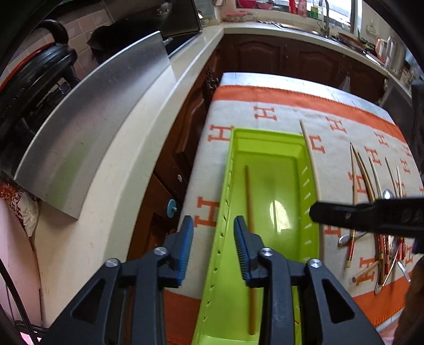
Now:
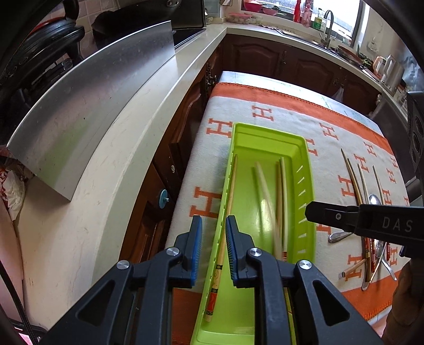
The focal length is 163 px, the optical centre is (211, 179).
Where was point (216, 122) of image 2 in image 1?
[217, 128]
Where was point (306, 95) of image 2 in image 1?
[310, 88]
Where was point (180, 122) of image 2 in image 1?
[183, 131]
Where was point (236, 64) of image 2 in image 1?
[239, 63]
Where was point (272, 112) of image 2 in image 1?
[275, 111]
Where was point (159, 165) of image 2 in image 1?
[162, 177]
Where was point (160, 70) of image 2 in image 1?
[155, 82]
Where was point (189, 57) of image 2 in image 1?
[186, 64]
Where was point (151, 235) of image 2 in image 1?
[161, 244]
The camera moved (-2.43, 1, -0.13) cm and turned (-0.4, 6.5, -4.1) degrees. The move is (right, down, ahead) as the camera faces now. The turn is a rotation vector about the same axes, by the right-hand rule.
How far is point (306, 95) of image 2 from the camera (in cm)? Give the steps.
Match in image 1: (310, 88)
Lens distortion: too large to triangulate
Estimated depth ≈ 38.2 cm
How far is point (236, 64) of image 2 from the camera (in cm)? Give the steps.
Match in image 1: (239, 63)
Lens distortion: too large to triangulate
Estimated depth ≈ 73.6 cm
